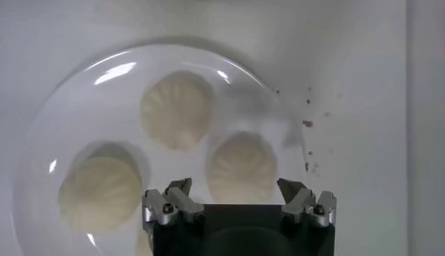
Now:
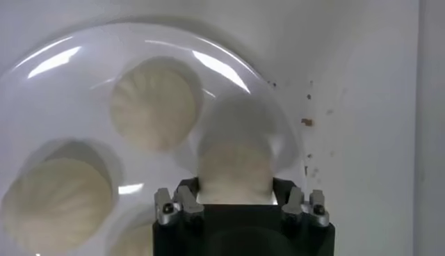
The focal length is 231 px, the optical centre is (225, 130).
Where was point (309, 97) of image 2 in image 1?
[308, 101]
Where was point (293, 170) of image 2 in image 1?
[295, 167]
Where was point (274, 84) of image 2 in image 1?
[277, 91]
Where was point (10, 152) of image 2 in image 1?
[61, 152]
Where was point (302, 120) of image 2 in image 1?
[303, 122]
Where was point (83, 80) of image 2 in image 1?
[118, 92]
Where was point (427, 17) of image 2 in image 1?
[413, 28]
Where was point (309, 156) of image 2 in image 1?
[310, 153]
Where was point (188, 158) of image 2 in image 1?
[204, 156]
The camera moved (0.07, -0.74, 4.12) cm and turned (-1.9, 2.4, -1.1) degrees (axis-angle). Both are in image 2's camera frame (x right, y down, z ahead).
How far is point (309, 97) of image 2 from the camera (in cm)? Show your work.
Same point in image 1: (308, 101)
Lens distortion: small
With the camera's turn undone = (308, 101) rotated by (1.9, -2.4, 1.1) degrees = (298, 95)
Parallax in x = 298 - 309 = -11 px
Pixels from centre = 298 - 225 = 73 px
Depth = (focal length × move right - pixels from centre × move ahead) / parallax = (231 × 0.07 - 73 × 4.12) / (-11) = (16.17 - 300.76) / (-11) = -284.59 / (-11) = 25.9 cm
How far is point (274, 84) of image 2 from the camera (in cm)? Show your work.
Same point in image 1: (277, 91)
Lens distortion: small
With the camera's turn undone = (277, 91) rotated by (1.9, -2.4, 1.1) degrees = (268, 84)
Parallax in x = 268 - 274 = -6 px, too small to triangulate
Depth by eye ≈ 25.6 cm
